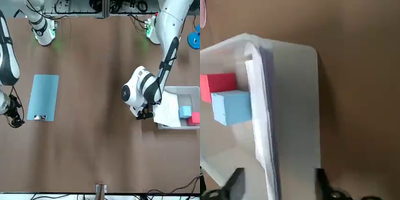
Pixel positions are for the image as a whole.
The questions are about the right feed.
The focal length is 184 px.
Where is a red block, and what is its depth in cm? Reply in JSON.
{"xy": [216, 84], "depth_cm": 39.0}
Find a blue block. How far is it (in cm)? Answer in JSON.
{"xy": [232, 107], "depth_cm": 35.8}
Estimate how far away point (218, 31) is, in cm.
42.8
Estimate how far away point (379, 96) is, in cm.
18.9
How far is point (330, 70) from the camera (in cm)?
22.5
